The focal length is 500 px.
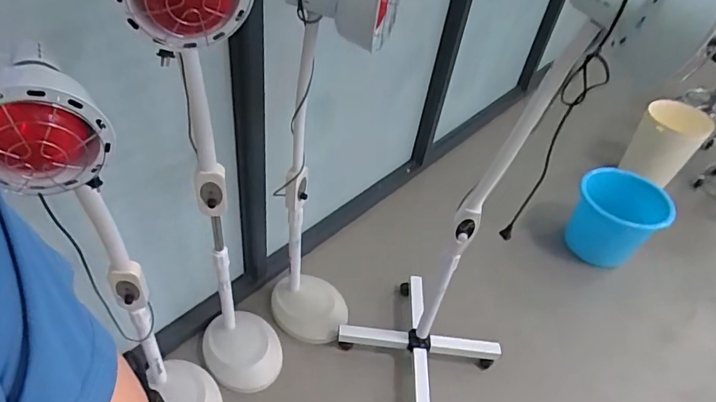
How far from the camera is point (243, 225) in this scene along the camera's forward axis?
1743 millimetres

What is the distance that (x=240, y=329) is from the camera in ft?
5.102

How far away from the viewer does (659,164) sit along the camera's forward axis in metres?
2.080

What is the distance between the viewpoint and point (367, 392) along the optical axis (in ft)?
5.133

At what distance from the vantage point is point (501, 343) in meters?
1.643

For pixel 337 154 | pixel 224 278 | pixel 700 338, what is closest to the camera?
pixel 224 278

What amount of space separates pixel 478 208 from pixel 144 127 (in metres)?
0.814

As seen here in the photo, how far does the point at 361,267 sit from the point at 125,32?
1.177 meters

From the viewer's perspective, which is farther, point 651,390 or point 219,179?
point 651,390

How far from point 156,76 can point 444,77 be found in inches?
48.85

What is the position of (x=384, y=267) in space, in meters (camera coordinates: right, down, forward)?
(0.093, 0.244, 1.842)

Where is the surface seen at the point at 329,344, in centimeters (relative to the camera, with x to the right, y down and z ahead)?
(-9.7, 47.3, 163.3)

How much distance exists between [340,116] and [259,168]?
0.371 metres

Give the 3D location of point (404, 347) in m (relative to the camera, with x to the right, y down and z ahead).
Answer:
(0.143, 0.460, 1.580)

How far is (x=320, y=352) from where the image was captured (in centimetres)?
163.2

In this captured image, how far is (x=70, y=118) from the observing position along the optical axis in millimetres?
578

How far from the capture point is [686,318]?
176.7 centimetres

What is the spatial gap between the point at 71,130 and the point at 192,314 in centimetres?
114.3

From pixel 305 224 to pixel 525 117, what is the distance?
1009 mm

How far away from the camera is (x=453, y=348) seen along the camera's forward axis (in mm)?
1597

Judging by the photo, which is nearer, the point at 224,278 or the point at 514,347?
the point at 224,278

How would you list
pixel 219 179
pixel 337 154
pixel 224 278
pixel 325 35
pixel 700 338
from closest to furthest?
1. pixel 325 35
2. pixel 219 179
3. pixel 224 278
4. pixel 337 154
5. pixel 700 338
